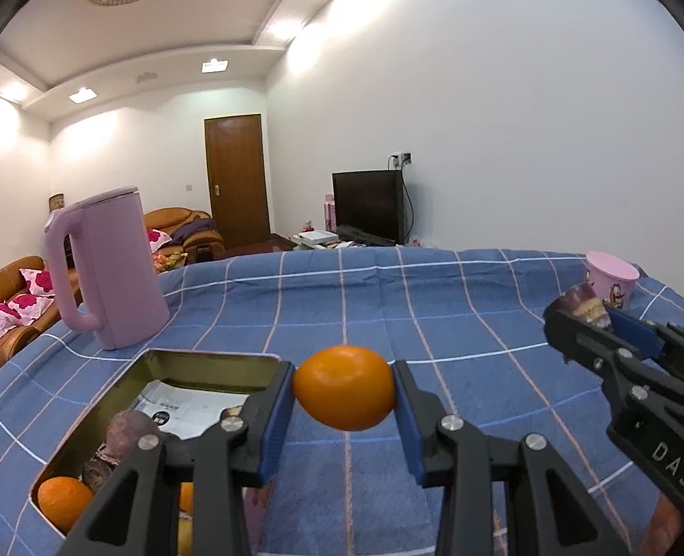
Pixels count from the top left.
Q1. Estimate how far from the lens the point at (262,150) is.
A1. 13.4 feet

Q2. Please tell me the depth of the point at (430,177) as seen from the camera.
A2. 5.0 feet

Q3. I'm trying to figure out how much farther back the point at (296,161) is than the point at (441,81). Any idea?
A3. 6.5 feet

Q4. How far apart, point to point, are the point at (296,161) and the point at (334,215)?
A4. 4.2 feet

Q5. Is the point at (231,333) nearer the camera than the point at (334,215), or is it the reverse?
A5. the point at (231,333)

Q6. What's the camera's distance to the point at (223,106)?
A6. 11.6 feet

